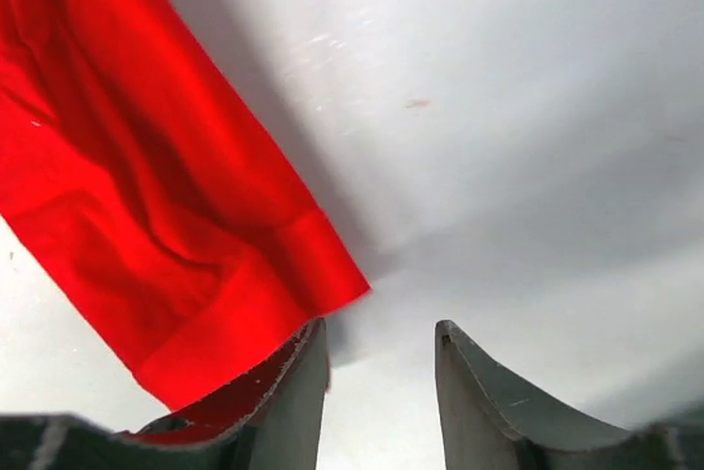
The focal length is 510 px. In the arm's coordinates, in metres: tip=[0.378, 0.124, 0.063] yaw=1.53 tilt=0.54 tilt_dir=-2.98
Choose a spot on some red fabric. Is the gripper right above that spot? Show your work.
Red fabric: at (128, 167)
Spot straight below the gripper: (396, 272)
Offset right in the picture ≈ -0.091 m
Offset up in the picture ≈ 0.042 m
Picture right, in the arm's axes = (cos(yaw), sin(yaw)) = (cos(1.53), sin(1.53)) = (0.041, 0.999)
Picture up, in the arm's axes = (-sin(yaw), cos(yaw)) = (-0.999, 0.041)
Move = offset right × picture right + offset up × picture up = -0.091 × (0.041, 0.999) + 0.042 × (-0.999, 0.041) = (-0.046, -0.089) m
Target = tip + move = (0.378, 0.124) + (-0.046, -0.089) = (0.332, 0.035) m
Length of the move = √((-0.046)² + (-0.089)²) = 0.100 m
Lined up (within 0.02 m)? 0.100 ≥ 0.02, so no
